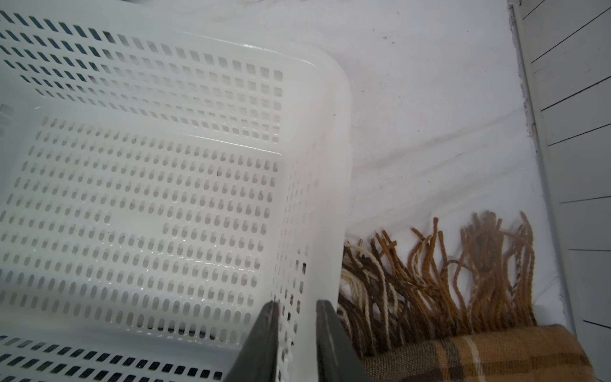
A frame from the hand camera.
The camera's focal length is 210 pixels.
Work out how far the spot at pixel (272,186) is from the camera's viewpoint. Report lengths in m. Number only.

0.215

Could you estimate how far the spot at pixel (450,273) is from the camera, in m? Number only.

0.227

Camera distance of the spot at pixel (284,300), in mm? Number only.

148

